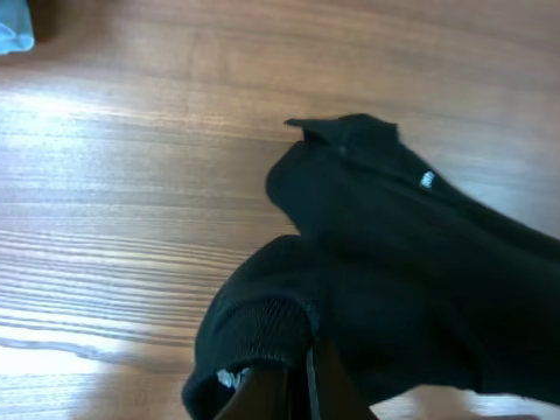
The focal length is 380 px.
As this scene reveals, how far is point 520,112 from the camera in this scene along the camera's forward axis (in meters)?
0.444

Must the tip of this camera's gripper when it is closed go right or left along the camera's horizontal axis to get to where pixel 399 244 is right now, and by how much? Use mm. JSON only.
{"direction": "right", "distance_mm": 123}

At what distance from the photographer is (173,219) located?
410mm

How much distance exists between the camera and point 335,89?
0.416 m

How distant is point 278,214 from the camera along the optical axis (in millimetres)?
422

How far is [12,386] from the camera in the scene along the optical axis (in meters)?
0.407

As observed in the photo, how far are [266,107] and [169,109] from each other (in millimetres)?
100

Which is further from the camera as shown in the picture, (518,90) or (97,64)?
(518,90)

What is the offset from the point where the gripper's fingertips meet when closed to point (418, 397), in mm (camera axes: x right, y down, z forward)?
(168, 200, 365)

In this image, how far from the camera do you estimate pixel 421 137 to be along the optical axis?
0.433 meters

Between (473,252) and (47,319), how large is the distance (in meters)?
0.459

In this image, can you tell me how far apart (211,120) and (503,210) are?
36.6 cm

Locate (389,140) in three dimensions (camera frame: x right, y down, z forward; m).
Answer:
(0.125, -0.079, 0.425)

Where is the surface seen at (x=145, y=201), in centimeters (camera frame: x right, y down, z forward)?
(-14.0, -0.9, 40.5)

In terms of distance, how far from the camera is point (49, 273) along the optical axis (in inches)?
15.78

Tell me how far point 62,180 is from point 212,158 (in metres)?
0.151

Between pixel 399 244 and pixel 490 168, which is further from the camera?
pixel 490 168

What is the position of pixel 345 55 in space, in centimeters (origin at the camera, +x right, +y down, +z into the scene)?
(7.3, -17.1, 41.4)

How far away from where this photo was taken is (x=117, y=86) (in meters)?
0.391

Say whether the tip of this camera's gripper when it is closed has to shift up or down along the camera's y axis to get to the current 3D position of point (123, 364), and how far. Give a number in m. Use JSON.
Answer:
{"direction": "down", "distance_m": 0.134}

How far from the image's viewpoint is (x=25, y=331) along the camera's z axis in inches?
15.88

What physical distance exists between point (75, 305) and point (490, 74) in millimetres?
535

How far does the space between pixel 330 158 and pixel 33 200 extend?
307 mm

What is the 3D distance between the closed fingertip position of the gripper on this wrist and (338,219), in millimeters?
309
